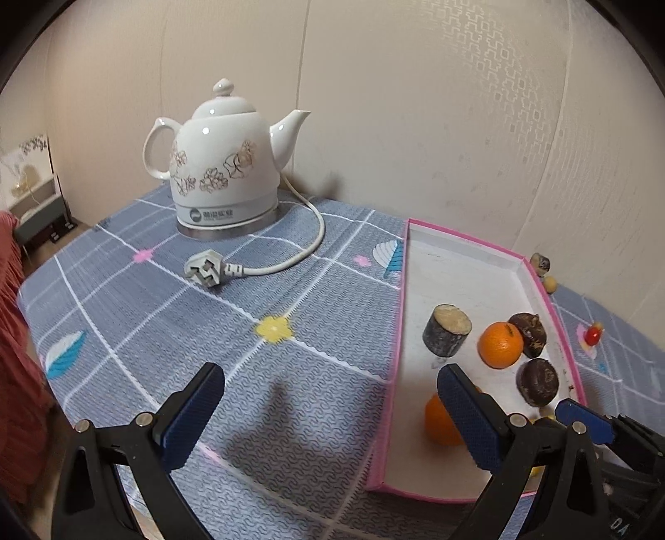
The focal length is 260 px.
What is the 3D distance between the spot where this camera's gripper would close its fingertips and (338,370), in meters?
0.05

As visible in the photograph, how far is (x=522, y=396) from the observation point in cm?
15.9

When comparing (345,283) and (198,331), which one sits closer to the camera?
(198,331)

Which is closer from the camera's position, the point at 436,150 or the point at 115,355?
the point at 115,355

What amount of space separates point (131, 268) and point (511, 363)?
39.7cm

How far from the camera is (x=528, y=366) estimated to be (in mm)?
159

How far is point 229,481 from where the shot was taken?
10.8cm

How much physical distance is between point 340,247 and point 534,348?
23.6 cm

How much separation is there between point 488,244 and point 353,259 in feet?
0.64

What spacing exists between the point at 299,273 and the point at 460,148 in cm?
28.5

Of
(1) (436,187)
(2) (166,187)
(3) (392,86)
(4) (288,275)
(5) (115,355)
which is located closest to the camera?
(5) (115,355)

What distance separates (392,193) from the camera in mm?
371

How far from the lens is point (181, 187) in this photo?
245 millimetres

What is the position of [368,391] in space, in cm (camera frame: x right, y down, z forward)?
(2.6, 7.0, 16.6)

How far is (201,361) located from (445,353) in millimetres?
188

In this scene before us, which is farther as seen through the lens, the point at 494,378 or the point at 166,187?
the point at 166,187

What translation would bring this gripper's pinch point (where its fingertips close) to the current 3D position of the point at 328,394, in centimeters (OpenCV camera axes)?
(-0.1, 3.6, 3.1)

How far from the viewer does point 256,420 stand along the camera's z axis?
0.14 metres

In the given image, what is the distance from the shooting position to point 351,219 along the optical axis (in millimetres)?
353

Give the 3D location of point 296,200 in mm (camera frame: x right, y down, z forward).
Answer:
(-54, -143, 388)

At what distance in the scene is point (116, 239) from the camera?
27.5 cm

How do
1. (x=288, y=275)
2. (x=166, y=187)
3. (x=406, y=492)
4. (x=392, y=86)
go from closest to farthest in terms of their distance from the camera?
(x=406, y=492)
(x=288, y=275)
(x=392, y=86)
(x=166, y=187)

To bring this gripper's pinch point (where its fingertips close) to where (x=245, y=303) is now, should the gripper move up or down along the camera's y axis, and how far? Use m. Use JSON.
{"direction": "up", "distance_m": 0.023}

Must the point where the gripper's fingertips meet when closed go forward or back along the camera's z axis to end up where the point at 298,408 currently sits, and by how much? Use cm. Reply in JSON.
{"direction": "forward", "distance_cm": 2.1}

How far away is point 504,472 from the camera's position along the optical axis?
4.2cm

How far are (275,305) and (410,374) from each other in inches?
4.89

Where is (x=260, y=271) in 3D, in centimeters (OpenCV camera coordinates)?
(-6.6, -1.8, 23.8)
